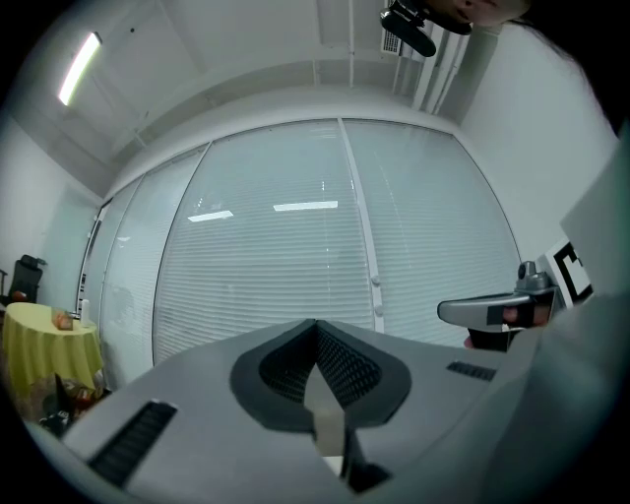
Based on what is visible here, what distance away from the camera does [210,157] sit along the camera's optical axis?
0.885 meters

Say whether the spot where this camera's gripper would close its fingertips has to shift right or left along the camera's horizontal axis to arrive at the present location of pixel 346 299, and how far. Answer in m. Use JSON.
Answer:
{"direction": "right", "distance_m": 0.104}

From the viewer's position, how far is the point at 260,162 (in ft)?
2.623

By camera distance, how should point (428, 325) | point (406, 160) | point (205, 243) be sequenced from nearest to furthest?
1. point (428, 325)
2. point (205, 243)
3. point (406, 160)

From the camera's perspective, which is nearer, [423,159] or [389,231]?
[389,231]

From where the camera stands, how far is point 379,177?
0.714m

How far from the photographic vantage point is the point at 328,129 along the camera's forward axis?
0.898 m

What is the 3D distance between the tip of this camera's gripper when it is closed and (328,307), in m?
0.434

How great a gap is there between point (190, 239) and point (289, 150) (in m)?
0.779

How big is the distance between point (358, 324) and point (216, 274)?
614 mm

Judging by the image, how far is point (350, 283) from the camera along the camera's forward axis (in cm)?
53.9

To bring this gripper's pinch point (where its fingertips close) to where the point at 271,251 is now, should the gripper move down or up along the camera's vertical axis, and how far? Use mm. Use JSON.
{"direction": "up", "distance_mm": 48}

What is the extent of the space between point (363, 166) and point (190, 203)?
3.446ft

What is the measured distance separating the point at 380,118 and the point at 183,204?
63.00 inches

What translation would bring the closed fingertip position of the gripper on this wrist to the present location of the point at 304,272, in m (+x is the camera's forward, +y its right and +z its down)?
(0.452, -0.049, 0.031)

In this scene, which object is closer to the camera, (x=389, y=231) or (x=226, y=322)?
(x=226, y=322)

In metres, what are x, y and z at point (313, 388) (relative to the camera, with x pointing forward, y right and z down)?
(0.413, -0.006, 0.489)

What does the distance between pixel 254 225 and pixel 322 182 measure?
394 millimetres

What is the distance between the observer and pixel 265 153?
2.730ft

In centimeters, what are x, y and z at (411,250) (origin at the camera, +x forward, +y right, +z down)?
(57.0, 41.2, 0.2)

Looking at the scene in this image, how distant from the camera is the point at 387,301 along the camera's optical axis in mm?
508

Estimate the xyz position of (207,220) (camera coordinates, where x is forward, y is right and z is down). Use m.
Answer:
(0.676, -0.569, -0.159)

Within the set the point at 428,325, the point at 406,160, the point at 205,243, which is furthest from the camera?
the point at 406,160

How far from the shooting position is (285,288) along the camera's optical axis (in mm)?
543

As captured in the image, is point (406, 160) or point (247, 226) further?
point (406, 160)

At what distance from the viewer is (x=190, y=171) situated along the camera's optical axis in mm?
852

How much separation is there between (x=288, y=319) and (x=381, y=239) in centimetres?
48.4
